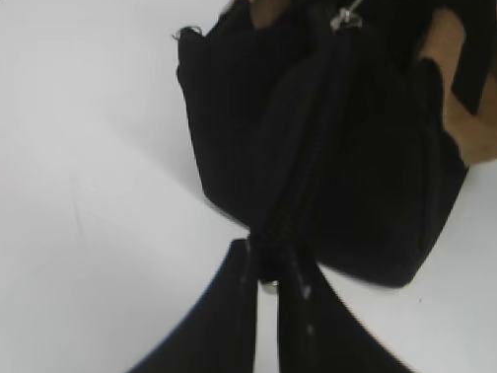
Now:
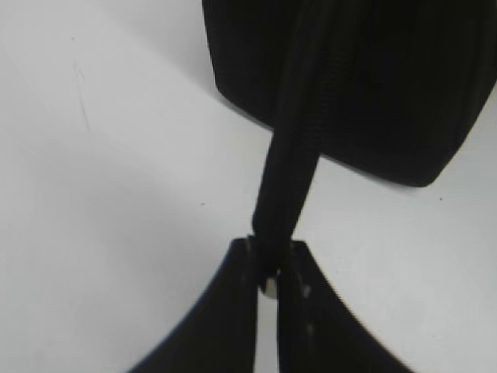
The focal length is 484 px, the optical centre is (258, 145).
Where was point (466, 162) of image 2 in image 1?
[440, 262]
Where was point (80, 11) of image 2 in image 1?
[78, 123]
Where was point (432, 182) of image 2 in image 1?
[409, 283]
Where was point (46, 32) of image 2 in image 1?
[45, 143]
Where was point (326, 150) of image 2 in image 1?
hidden
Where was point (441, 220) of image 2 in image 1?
[420, 321]
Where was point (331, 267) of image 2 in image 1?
hidden
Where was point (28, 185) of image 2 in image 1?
[19, 292]
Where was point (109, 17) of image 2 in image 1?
[105, 128]
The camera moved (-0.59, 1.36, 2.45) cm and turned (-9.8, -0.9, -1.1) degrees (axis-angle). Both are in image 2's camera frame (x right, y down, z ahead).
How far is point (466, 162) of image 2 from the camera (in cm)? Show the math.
Same point in image 1: (440, 262)
Lens distortion: small
With the camera's turn undone = (440, 262) rotated by (9.8, 0.9, 1.1) degrees = (442, 181)
Shift in x = 442 - 466 = -24 px
Pixels from centre = 442 - 258 = 184 px
Depth = (focal length * move right - pixels from centre * move ahead) / shift = (484 * (-0.59) - 184 * 2.45) / (-24) = (-285.56 - 450.8) / (-24) = -736.36 / (-24) = 30.7 cm
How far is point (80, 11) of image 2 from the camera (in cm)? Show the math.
Same point in image 1: (78, 123)
Lens distortion: small
With the camera's turn undone = (78, 123) rotated by (9.8, 0.9, 1.1) degrees = (84, 35)
Shift in y = 35 - 11 = 24 px
Pixels from centre = 35 - 145 = -110 px
Depth = (focal length * move down - pixels from centre * move ahead) / shift = (484 * 1.36 - (-110) * 2.45) / 24 = (658.24 - (-269.5)) / 24 = 927.74 / 24 = 38.7 cm
